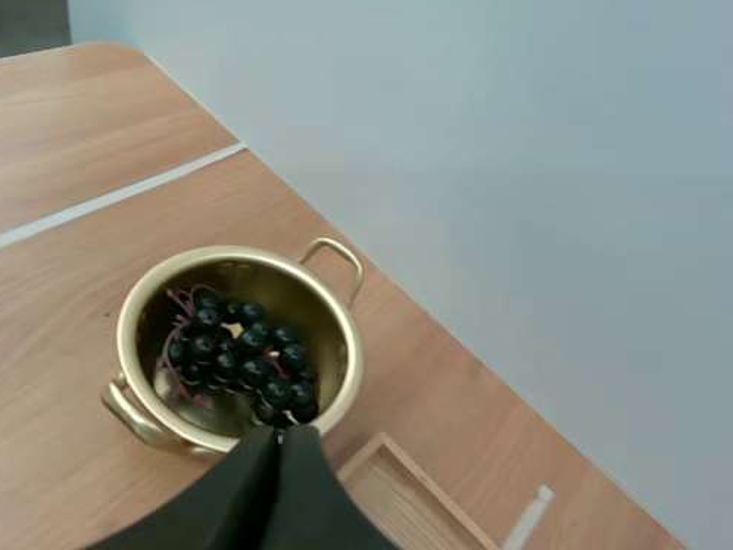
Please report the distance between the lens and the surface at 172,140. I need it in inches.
23.1
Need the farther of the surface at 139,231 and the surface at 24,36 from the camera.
surface at 24,36
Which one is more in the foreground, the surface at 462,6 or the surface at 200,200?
surface at 462,6
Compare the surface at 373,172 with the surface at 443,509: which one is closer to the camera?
surface at 443,509
